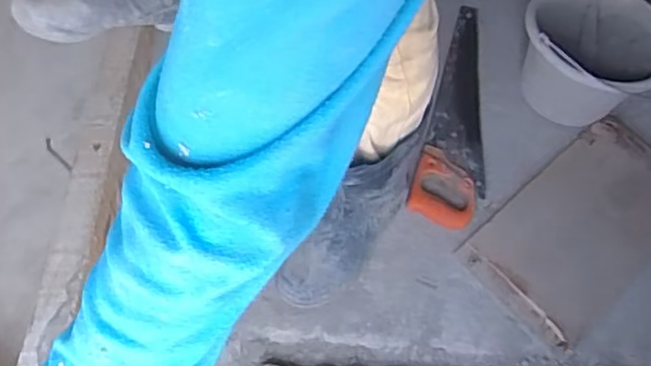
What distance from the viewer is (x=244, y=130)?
25.2cm

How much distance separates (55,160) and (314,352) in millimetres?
513

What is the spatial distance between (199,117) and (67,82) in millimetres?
952

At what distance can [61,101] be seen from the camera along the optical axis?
1076 mm

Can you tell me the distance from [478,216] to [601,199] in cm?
21.2

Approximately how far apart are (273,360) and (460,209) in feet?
1.179

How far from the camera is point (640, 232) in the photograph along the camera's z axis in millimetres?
984

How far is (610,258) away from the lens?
3.154 feet

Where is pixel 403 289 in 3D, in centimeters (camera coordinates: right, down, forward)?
(11.6, 15.7, 92.7)

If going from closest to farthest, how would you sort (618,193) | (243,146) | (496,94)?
(243,146) < (618,193) < (496,94)

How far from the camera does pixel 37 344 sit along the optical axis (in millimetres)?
578

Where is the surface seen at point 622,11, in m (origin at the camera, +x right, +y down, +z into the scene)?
(0.494, -0.285, 1.028)

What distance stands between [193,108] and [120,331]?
0.145 metres

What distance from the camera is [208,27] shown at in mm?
222

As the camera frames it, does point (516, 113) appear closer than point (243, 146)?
No

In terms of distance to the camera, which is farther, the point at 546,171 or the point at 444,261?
the point at 546,171

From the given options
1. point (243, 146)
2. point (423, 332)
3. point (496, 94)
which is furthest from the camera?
point (496, 94)

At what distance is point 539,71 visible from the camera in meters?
1.075

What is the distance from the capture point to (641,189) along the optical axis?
101.2 centimetres

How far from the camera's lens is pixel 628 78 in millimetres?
955

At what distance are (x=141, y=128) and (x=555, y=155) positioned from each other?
90.1 cm

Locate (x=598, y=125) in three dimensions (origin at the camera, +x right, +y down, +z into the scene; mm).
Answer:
(462, -98, 1051)
